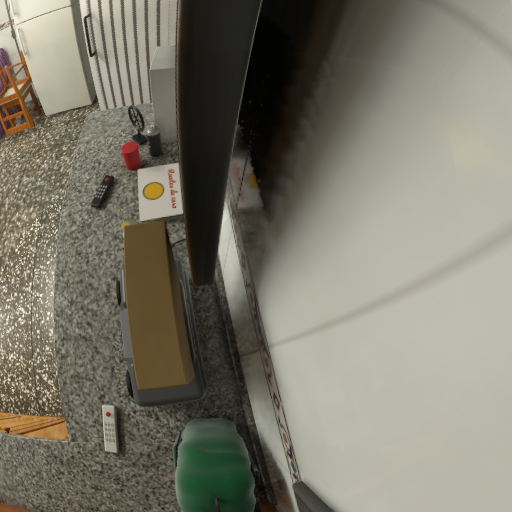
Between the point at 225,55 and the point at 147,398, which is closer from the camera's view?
the point at 225,55

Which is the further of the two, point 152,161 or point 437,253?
point 152,161

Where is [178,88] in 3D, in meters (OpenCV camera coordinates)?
(-0.044, -0.095, 0.123)

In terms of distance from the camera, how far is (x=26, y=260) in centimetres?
152.6

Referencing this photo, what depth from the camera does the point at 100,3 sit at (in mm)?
1140

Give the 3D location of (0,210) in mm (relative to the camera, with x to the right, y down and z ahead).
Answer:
(-2418, -431, 1617)

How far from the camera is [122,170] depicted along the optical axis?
0.99 m

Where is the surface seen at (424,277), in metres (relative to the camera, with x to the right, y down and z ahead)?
(0.079, 0.010, 0.105)

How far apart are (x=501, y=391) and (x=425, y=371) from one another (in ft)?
0.15

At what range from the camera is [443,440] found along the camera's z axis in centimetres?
8.6

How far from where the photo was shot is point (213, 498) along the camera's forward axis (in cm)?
33.1

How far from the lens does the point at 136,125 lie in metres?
1.01

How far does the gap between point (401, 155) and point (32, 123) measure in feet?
11.98

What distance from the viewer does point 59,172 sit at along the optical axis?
1.89 m

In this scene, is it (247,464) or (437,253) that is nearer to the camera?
(437,253)

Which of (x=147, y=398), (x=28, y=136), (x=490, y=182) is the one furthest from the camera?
(x=28, y=136)

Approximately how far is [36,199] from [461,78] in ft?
8.82

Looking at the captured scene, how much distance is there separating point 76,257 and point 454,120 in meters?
1.04

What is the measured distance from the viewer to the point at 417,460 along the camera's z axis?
0.10 metres

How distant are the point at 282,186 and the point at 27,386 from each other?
2110 mm

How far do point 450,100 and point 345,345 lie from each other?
0.557 feet

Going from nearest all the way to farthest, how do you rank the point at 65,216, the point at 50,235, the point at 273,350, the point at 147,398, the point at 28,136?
the point at 273,350, the point at 147,398, the point at 65,216, the point at 50,235, the point at 28,136

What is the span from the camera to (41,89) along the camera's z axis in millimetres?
1783
